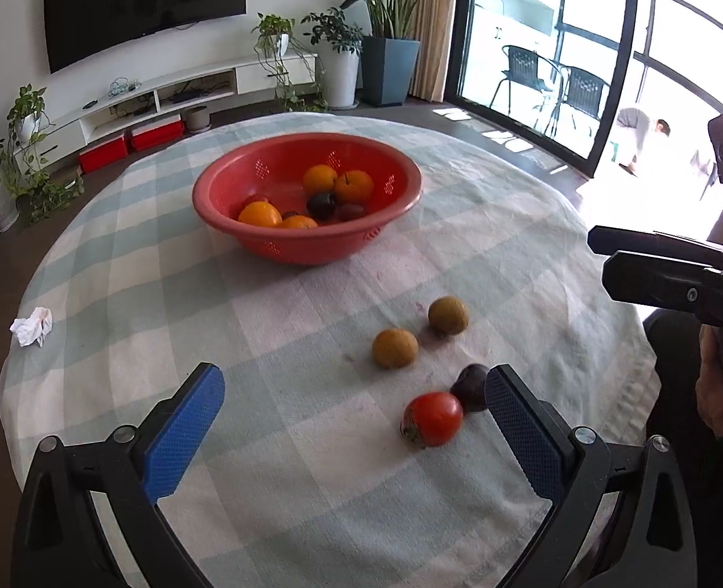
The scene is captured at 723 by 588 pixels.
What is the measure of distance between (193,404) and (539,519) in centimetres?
19.0

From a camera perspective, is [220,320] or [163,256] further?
[163,256]

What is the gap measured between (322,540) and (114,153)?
2.232 metres

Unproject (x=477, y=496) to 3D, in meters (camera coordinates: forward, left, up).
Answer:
(0.146, -0.066, -0.116)

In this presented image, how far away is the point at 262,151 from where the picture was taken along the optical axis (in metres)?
0.306

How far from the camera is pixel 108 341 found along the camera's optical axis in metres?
0.193

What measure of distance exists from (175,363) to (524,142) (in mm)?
2429

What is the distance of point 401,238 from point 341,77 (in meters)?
2.044

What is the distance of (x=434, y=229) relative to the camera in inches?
11.91

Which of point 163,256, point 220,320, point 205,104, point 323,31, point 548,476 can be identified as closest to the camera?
point 548,476

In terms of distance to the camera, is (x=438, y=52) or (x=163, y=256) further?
(x=438, y=52)

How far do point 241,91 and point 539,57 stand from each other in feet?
7.363

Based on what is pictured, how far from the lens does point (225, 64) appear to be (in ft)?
4.734

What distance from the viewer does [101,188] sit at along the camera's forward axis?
124.0 centimetres

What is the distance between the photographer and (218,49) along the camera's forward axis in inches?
58.30

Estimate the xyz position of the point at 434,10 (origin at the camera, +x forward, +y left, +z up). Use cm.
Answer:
(170.7, -60.0, 221.7)

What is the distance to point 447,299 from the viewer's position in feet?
0.704

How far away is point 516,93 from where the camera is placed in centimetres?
203.4

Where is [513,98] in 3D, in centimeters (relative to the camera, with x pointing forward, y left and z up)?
(208.3, -129.9, 161.7)

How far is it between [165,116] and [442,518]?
2.246 m

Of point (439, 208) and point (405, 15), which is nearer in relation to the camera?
point (439, 208)

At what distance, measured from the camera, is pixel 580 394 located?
18.5 cm

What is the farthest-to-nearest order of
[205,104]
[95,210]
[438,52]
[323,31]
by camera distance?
[438,52]
[205,104]
[323,31]
[95,210]
